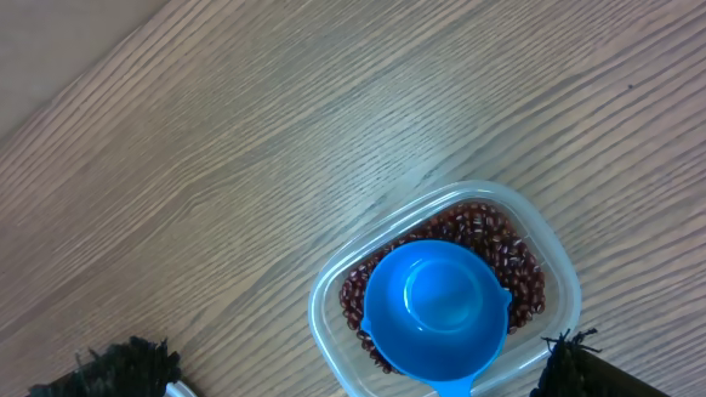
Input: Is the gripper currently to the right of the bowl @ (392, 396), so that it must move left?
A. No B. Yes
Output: A.
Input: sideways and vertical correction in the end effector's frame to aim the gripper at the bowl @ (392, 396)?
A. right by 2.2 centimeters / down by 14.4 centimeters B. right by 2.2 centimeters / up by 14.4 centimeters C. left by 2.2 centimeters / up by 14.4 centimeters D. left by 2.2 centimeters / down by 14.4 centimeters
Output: A.
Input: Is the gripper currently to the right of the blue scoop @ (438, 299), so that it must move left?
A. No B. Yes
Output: A.
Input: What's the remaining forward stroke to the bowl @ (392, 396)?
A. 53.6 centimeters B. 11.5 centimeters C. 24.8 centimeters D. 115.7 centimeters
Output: B.
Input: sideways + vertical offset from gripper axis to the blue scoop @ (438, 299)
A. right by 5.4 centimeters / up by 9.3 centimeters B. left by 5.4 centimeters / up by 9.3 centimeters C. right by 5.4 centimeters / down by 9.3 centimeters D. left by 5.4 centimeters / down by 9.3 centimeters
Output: C.
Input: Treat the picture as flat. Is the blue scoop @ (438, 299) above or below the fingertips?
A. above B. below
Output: A.
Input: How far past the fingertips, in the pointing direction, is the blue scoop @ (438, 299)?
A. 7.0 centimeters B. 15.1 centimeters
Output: B.
